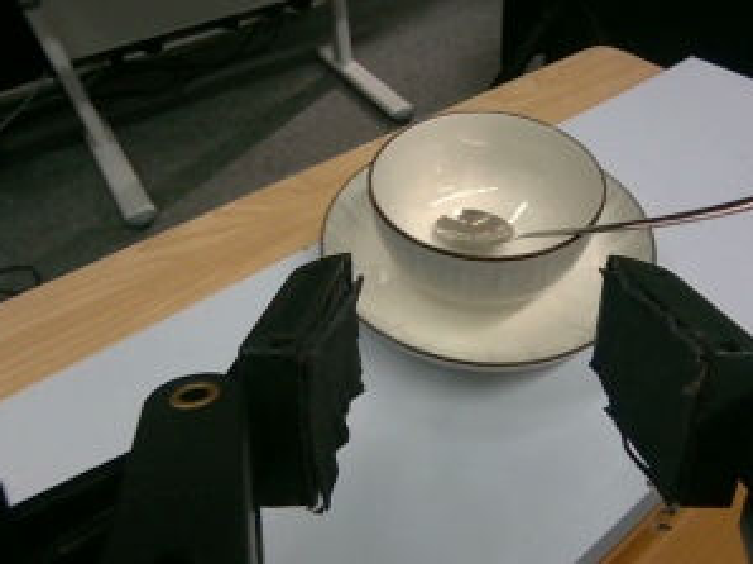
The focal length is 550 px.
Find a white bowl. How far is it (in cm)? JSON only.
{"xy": [491, 160], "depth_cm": 31.0}
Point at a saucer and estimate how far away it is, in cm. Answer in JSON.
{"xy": [511, 337], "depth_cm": 27.8}
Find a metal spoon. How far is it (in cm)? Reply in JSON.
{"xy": [468, 226], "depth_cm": 30.5}
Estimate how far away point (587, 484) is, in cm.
23.9
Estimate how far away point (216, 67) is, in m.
1.819
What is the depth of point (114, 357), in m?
0.288
